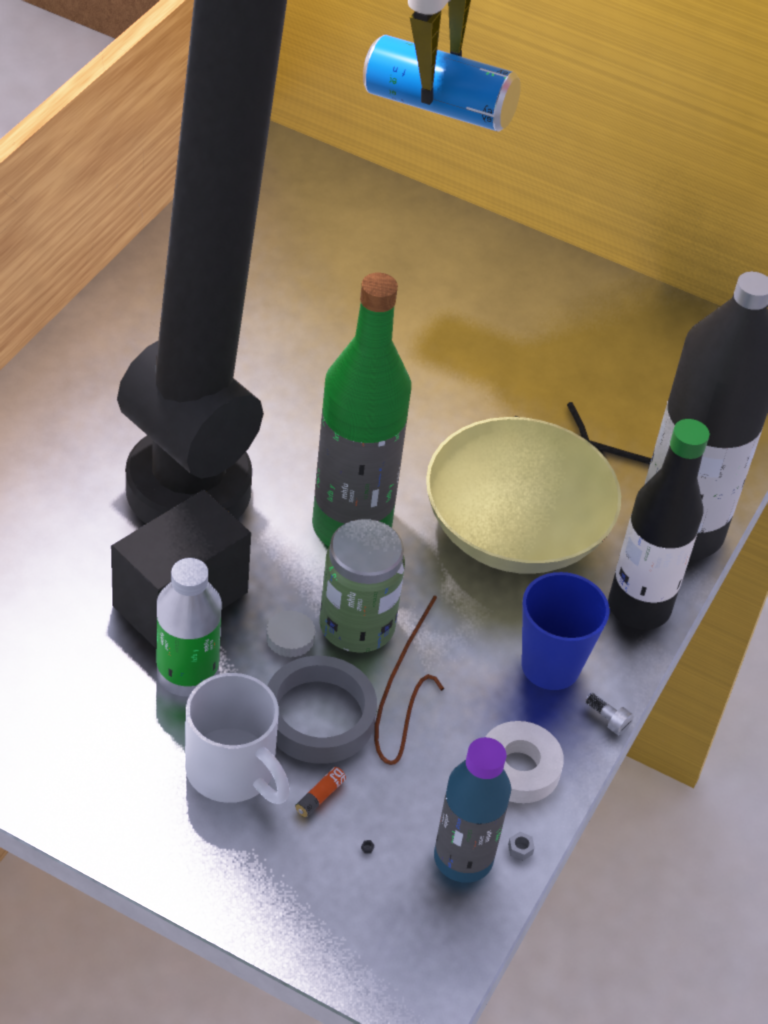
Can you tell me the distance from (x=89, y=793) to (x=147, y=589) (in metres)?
0.181

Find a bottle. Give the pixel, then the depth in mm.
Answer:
(661,533), 1683 mm

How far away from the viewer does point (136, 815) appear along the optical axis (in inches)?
63.16

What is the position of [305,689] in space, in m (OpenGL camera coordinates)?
(-0.069, -0.155, -1.704)

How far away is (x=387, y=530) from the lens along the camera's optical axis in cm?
168.5

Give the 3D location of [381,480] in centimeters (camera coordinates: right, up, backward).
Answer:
(-0.2, 2.8, -174.4)

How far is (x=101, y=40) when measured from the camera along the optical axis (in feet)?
12.005

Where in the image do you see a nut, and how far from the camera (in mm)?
(523, 840), 1615 mm

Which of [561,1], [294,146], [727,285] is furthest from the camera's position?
[294,146]

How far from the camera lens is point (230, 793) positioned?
161.0 centimetres

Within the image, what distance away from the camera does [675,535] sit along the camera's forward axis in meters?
1.684

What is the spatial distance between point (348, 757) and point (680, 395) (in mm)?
431

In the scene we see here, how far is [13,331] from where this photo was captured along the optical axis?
191.9cm

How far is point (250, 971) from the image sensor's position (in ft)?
5.019

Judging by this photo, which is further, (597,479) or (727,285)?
(727,285)

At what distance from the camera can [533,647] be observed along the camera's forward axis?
5.535 ft

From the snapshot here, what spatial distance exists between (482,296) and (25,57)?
182.8 cm

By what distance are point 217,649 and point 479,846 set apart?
0.289 m

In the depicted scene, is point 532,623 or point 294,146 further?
point 294,146
